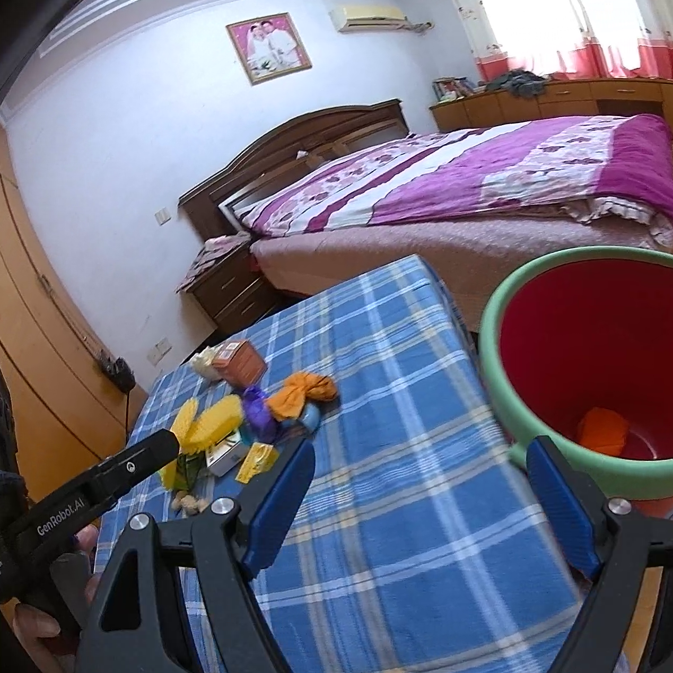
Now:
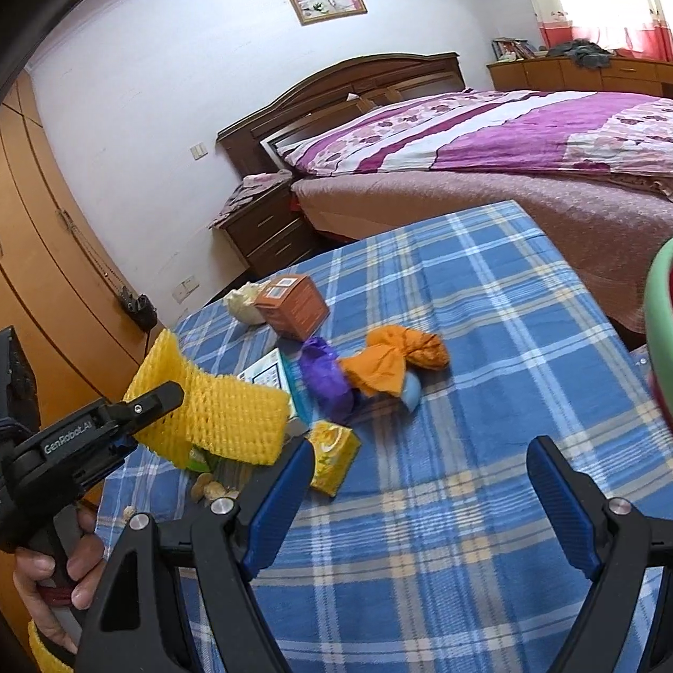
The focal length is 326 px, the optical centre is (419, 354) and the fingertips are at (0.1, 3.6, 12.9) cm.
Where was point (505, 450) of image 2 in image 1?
[370, 450]
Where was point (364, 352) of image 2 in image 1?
[278, 392]
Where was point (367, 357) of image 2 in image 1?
[279, 395]
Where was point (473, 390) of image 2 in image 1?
[354, 412]
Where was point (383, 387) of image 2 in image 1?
[287, 414]
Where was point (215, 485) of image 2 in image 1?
[189, 497]
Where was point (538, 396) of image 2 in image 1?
[397, 412]
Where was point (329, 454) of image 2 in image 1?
[259, 463]
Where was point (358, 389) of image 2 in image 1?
[275, 417]
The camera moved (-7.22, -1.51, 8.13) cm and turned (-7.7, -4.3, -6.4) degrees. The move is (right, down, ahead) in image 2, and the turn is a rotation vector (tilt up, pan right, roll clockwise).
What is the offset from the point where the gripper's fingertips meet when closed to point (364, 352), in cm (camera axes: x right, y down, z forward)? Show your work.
In image 1: (278, 392)
Lens distortion: too large to triangulate
Depth ≈ 20.1 cm
Right of the camera = (x − centre x) × depth ÷ focal length = (364 − 419) × 20.1 ÷ 326 = -3.4 cm
Down from the camera = (y − centre y) × depth ÷ focal length = (352 − 354) × 20.1 ÷ 326 = -0.1 cm
Offset = (right, down, depth) − fingertips = (-3.4, -0.1, 20.1) − (0.1, 3.6, 12.9) = (-3.5, -3.7, 7.2) cm
Between the fingers? no
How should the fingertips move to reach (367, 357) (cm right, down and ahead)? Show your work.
In image 1: (279, 395)
Lens distortion: too large to triangulate
Depth ≈ 19.7 cm
Right of the camera = (x − centre x) × depth ÷ focal length = (367 − 419) × 19.7 ÷ 326 = -3.1 cm
Down from the camera = (y − centre y) × depth ÷ focal length = (357 − 354) × 19.7 ÷ 326 = 0.2 cm
Offset = (right, down, depth) − fingertips = (-3.1, 0.2, 19.7) − (0.1, 3.6, 12.9) = (-3.2, -3.4, 6.8) cm
Between the fingers? no
